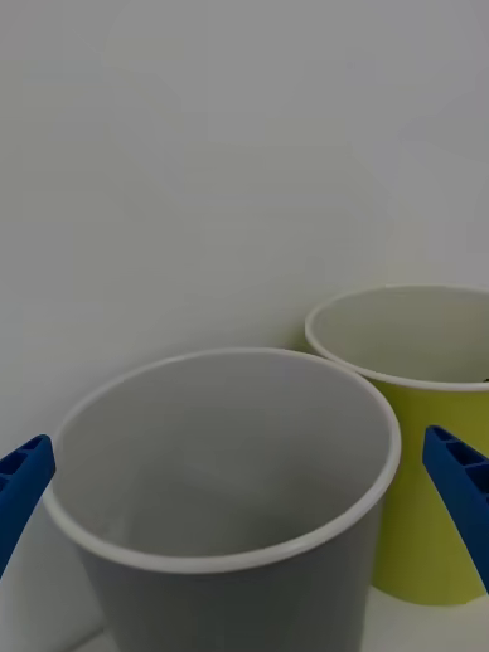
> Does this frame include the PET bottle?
no
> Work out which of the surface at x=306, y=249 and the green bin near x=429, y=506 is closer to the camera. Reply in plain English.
The green bin near x=429, y=506 is closer to the camera.
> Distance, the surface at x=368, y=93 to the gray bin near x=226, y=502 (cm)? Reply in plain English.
About 38.4 centimeters.
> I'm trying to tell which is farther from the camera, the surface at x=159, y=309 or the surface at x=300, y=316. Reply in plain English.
I think the surface at x=300, y=316.
